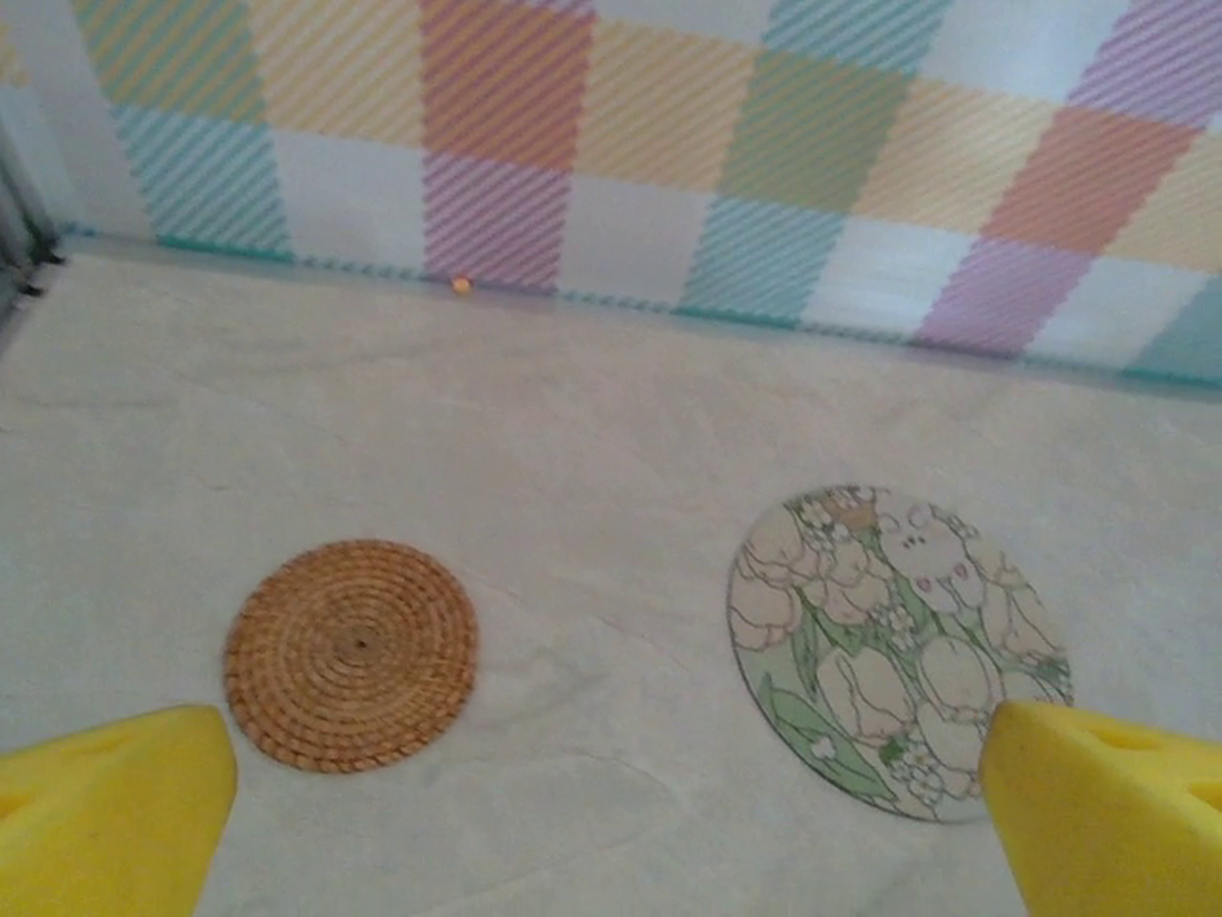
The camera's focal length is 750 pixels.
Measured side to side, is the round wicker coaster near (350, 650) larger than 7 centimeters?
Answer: yes
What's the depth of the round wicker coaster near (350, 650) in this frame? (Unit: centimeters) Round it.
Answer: 33 centimeters
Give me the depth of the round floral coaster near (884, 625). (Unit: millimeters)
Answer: 383 millimeters
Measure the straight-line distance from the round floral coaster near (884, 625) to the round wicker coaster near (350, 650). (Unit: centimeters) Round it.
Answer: 26 centimeters
